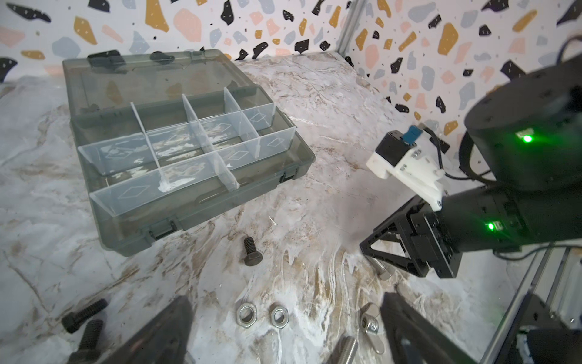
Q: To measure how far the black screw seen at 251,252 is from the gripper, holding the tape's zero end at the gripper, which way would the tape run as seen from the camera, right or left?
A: left
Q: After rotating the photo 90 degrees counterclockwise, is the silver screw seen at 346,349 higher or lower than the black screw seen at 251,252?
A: higher
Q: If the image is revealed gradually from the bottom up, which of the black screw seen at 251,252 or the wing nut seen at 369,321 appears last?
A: the black screw
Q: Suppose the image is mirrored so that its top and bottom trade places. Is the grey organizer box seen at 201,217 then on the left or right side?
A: left
